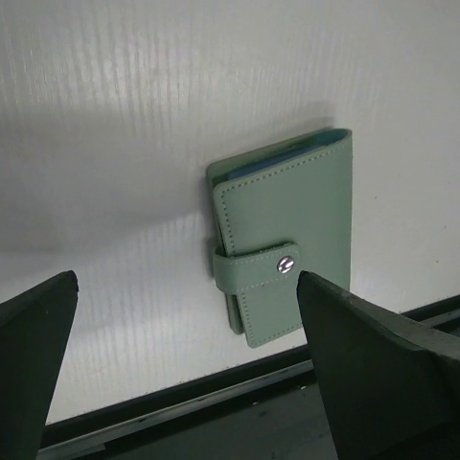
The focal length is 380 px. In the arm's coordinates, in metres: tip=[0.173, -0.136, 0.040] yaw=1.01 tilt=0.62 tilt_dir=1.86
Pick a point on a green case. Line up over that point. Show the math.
Green case: pixel (280, 211)
Spot straight below the gripper: (159, 248)
Error right in the image ≈ 0.054 m
Error up in the image ≈ 0.015 m
Image right, in the arm's axes = (cos(yaw), sin(yaw)) = (cos(1.01), sin(1.01)) = (0.532, 0.847)
Image up, in the arm's axes = (-sin(yaw), cos(yaw)) = (-0.847, 0.532)
Move = error right × image right + error up × image up = 0.054 × (0.532, 0.847) + 0.015 × (-0.847, 0.532) = (0.016, 0.054) m
Target = tip + move = (0.173, -0.136) + (0.016, 0.054) = (0.189, -0.082) m
Distance to move = √(0.016² + 0.054²) = 0.056 m
Lined up before moving (within 0.02 m)? 0.056 ≥ 0.02, so no
